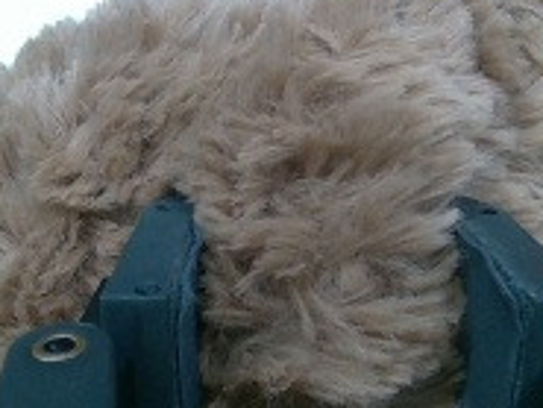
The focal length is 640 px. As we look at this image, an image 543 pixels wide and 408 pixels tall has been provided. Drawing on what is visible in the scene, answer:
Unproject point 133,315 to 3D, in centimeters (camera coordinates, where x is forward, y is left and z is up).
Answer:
(6.8, 1.5, -1.2)

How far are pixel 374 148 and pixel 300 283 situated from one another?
21mm

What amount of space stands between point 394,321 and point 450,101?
0.103ft

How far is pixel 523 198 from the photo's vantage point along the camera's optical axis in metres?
0.094

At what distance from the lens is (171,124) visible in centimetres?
9.0

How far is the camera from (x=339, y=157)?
0.088 metres

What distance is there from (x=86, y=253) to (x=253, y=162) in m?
0.027

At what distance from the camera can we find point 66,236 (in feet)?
0.294

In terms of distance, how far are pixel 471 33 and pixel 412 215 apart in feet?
0.102

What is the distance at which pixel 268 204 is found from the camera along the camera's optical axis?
0.280 ft

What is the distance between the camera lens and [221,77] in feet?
0.299

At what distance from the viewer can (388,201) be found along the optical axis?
0.085 meters

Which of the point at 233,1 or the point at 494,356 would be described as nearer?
the point at 494,356

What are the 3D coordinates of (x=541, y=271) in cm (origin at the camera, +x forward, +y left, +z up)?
(7.3, -3.1, -0.8)

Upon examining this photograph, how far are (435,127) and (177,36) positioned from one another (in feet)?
0.131

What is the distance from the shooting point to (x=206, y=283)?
8.2 centimetres

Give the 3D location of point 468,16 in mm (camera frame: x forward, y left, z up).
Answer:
(97, -30, 28)

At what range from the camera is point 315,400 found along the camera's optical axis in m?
0.081

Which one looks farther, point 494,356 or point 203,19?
point 203,19

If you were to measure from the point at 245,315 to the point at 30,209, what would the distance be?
1.39 inches
